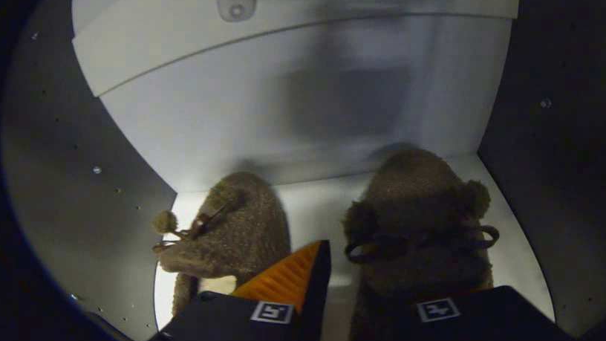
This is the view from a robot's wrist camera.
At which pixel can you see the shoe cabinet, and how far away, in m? (321, 110), 0.167 metres
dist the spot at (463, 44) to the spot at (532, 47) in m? 0.049
